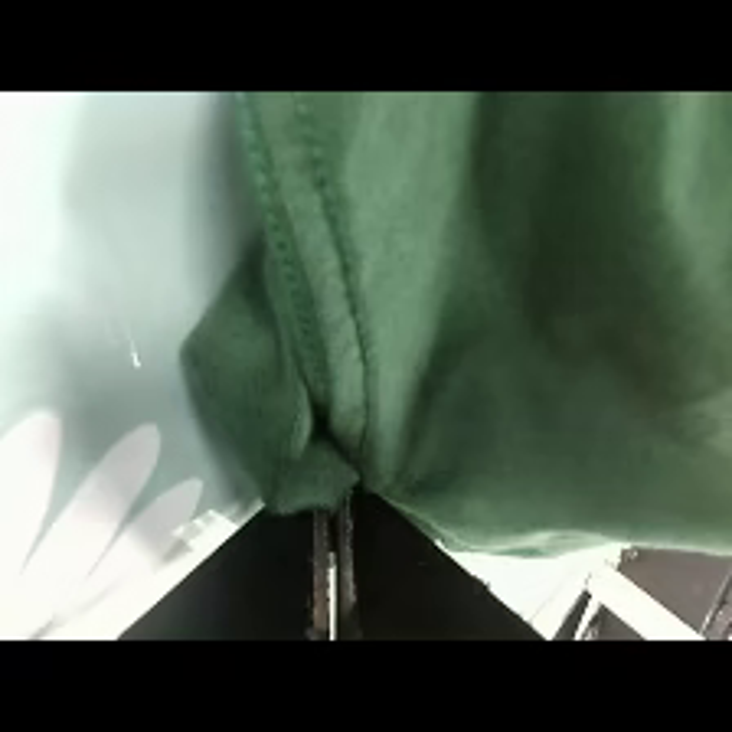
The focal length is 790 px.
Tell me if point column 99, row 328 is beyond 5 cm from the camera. yes
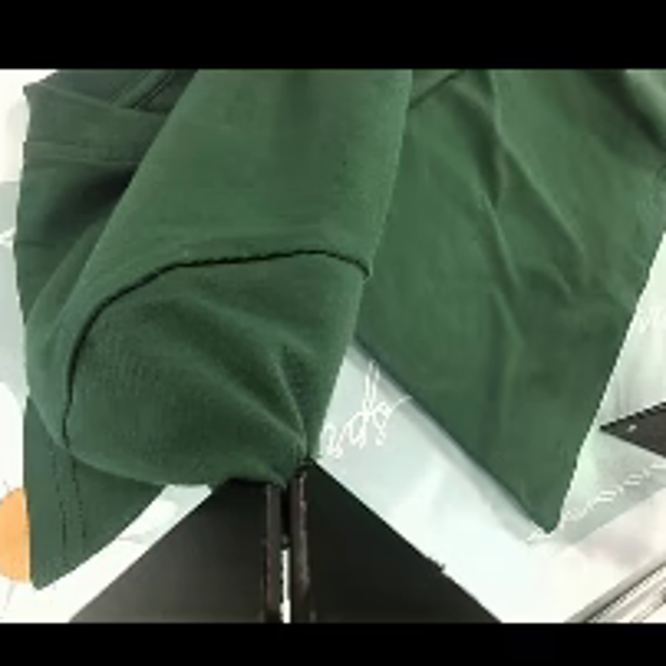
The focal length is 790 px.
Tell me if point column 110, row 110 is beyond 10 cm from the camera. yes
